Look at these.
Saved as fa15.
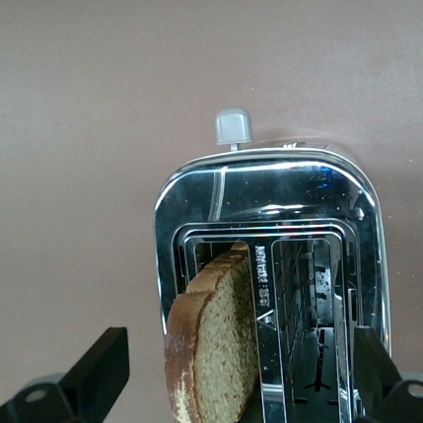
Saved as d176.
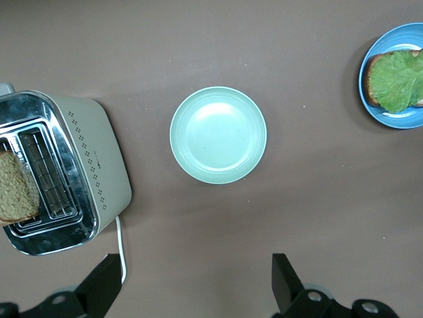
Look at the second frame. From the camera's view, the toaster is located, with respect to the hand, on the left.
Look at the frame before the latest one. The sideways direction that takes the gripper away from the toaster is left.
